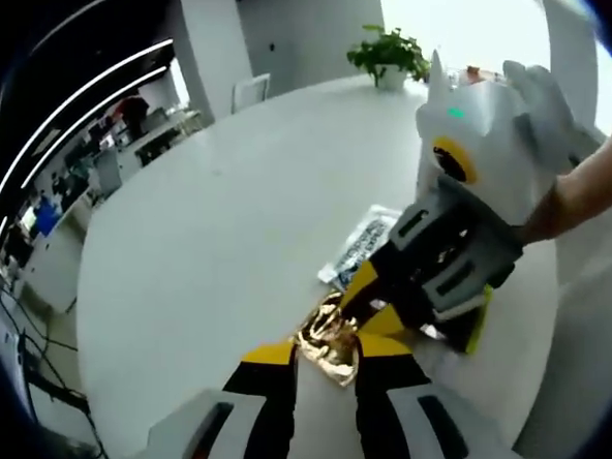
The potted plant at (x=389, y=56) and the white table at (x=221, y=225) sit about 0.929m from each other.
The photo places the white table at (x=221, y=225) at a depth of 0.295m.
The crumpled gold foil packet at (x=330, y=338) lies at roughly 0.159m from the camera.
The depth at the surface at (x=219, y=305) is 0.203m.
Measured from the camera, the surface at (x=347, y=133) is 0.444m away.
